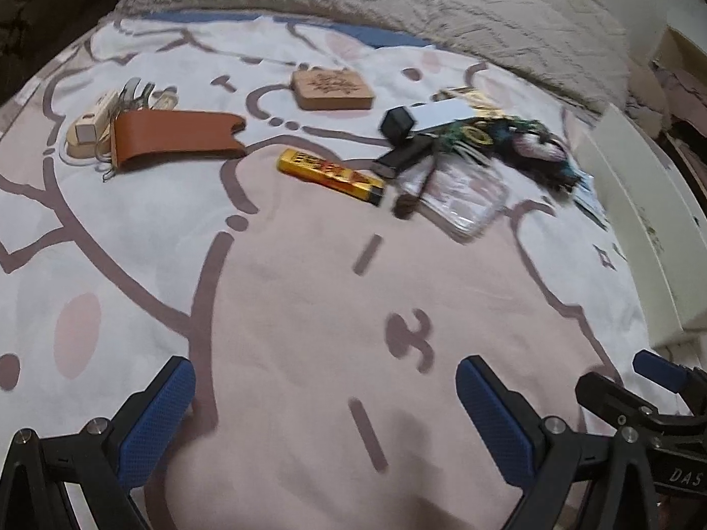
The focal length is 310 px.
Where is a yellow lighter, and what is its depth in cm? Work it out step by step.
Location: (302, 165)
Endpoints: (279, 157), (382, 194)
Span in pixels = sqrt((382 - 279)^2 + (194 - 157)^2) = 109 px
Actual span: about 7.9 cm
Depth = focal length * actual span / span in pixels = 310 * 7.9 / 109 = 22.5 cm
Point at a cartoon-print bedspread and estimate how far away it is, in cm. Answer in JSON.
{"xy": [324, 321], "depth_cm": 16.5}
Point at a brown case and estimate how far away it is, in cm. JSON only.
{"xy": [141, 133], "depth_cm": 19.0}
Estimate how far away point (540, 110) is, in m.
0.34
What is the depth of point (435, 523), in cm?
11.4
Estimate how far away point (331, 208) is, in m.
0.21
